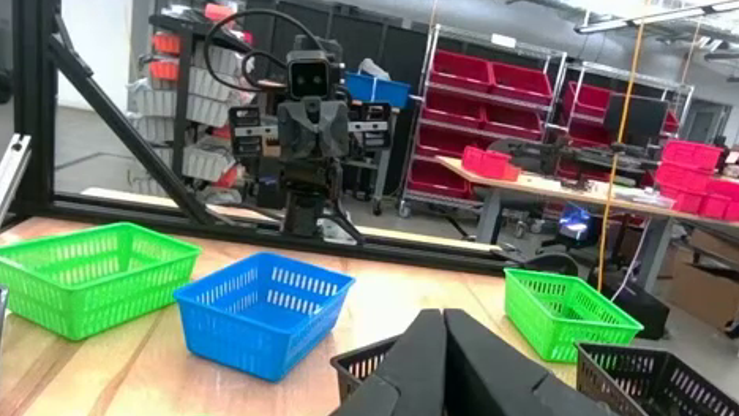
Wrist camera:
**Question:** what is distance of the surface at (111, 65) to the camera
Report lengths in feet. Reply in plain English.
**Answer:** Looks like 14.8 ft.

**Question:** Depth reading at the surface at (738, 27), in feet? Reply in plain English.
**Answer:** Maybe 15.1 ft.

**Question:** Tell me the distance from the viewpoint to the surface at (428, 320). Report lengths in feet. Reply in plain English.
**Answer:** It's 0.3 ft away.

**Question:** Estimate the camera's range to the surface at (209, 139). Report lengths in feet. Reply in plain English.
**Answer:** Approximately 9.6 ft.

